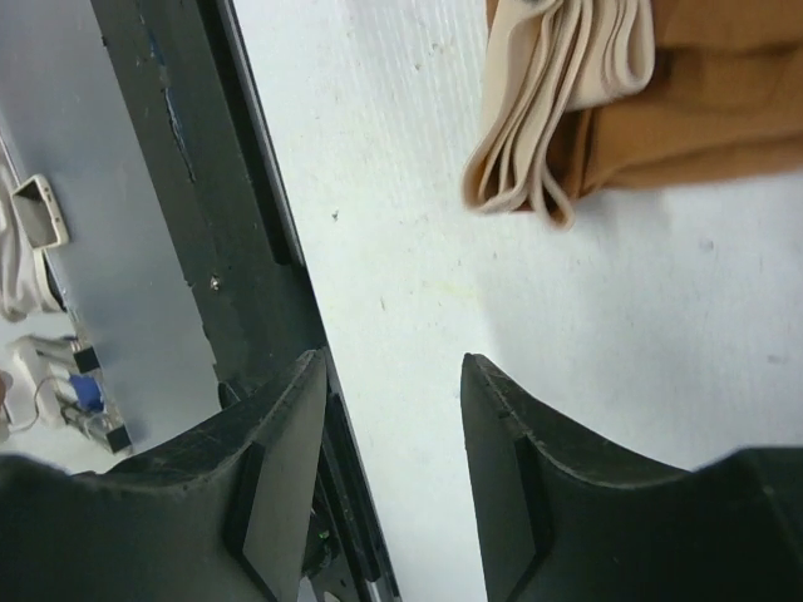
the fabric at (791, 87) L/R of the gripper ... Right.
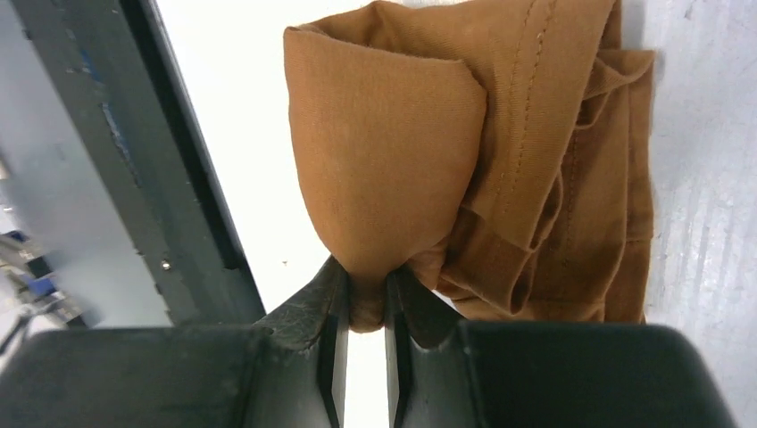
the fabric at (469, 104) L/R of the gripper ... Right.
